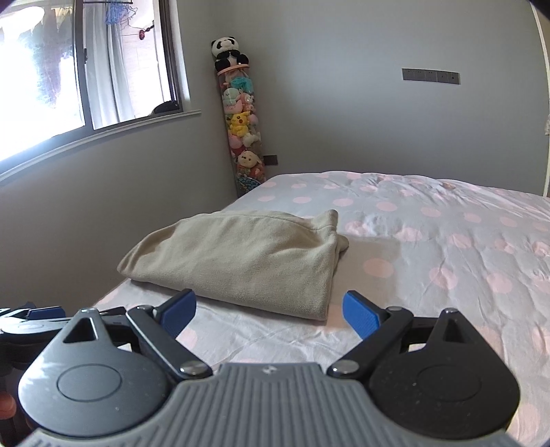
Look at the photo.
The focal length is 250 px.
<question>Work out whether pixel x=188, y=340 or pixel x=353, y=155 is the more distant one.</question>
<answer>Pixel x=353, y=155</answer>
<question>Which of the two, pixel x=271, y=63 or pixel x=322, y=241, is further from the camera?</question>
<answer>Pixel x=271, y=63</answer>
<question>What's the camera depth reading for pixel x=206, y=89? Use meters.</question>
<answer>1.76 metres</answer>
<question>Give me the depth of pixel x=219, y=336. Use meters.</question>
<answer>0.41 metres</answer>
